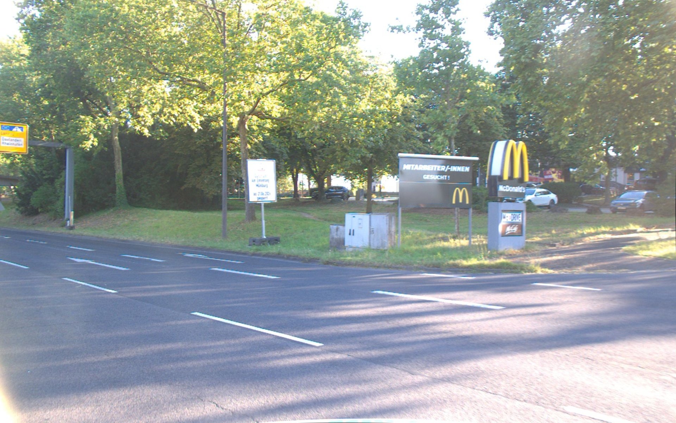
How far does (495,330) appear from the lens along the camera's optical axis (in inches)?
291

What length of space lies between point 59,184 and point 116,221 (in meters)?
9.05

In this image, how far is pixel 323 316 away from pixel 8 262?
13308mm

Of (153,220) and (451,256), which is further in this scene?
(153,220)

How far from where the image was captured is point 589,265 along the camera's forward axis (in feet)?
49.5

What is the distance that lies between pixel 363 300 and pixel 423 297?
1131 mm

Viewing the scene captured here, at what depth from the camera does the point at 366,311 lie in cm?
899

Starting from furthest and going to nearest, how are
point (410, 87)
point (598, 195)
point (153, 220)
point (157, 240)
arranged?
1. point (598, 195)
2. point (153, 220)
3. point (157, 240)
4. point (410, 87)

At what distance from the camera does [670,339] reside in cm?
675

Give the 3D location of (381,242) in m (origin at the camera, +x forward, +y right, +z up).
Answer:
(18.30, 1.22, -1.05)

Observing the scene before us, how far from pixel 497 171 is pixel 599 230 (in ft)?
26.6

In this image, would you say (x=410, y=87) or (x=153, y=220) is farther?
(x=153, y=220)

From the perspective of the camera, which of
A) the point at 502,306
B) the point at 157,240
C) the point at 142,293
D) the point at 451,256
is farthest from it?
the point at 157,240

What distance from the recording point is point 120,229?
34313 millimetres

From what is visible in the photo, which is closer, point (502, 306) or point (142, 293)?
point (502, 306)

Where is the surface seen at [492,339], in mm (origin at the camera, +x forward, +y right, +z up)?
(6828, 1792, -1502)

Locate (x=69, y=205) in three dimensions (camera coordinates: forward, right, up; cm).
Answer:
(4413, -2125, 18)

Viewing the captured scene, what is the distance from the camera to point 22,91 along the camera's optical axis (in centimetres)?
5121

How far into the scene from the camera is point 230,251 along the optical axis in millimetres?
21365

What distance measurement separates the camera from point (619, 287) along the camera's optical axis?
1152 centimetres

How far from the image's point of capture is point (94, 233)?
111 ft

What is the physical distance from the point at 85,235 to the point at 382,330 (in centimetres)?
2970

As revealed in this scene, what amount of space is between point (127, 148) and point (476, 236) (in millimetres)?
32500
